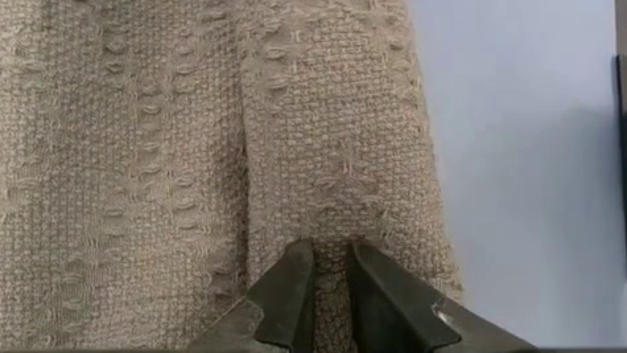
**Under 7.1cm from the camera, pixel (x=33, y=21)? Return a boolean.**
False

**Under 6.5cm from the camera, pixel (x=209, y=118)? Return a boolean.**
False

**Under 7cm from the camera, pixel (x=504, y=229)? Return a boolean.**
False

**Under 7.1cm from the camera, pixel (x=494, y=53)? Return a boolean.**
False

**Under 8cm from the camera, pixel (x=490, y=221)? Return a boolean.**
False

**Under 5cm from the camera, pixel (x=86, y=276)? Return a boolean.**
False

